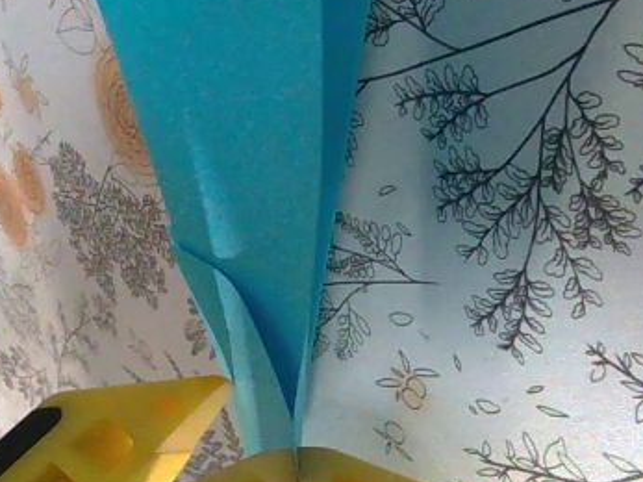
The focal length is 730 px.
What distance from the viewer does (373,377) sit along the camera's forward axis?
0.16 metres

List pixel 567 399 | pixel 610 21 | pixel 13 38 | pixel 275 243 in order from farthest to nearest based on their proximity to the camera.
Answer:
1. pixel 13 38
2. pixel 275 243
3. pixel 567 399
4. pixel 610 21

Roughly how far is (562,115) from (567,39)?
1.1 cm

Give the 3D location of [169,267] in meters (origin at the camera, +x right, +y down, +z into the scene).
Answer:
(-0.046, 0.008, 0.220)

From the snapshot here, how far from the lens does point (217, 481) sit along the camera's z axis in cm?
8.1

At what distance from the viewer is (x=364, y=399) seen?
6.63 inches

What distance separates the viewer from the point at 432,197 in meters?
0.13

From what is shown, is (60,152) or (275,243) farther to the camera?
(60,152)

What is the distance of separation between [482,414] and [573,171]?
0.180 ft

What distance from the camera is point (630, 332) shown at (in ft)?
0.37

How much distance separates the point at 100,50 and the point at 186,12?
0.07 meters

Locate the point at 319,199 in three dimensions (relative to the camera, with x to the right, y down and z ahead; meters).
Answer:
(0.000, -0.008, 0.138)

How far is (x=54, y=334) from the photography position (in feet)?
1.08

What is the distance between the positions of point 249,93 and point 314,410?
0.279 ft

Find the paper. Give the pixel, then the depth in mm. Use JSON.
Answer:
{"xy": [228, 6], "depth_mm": 135}

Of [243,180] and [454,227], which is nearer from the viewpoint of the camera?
[454,227]

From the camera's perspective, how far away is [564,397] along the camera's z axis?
12.6 cm

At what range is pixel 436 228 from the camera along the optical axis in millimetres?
133
